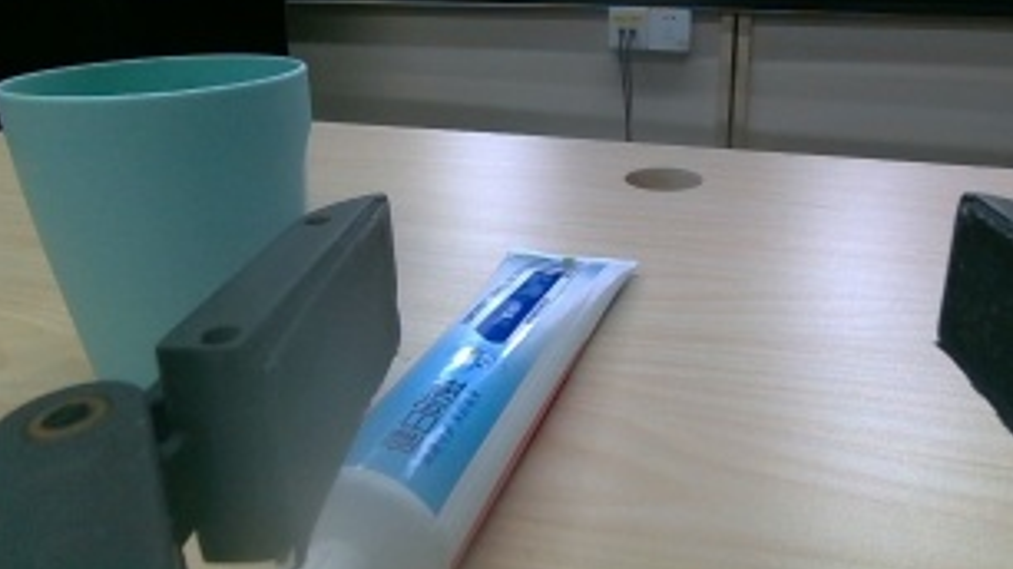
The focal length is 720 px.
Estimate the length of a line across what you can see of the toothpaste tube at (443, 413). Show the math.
Real size ≈ 3.6 cm
Endpoints: (395, 385), (517, 458)
Size in the image = sqrt((517 - 395)^2 + (458 - 385)^2) = 142 px
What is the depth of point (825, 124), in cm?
145.1
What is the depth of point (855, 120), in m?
1.435
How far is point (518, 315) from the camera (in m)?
0.226
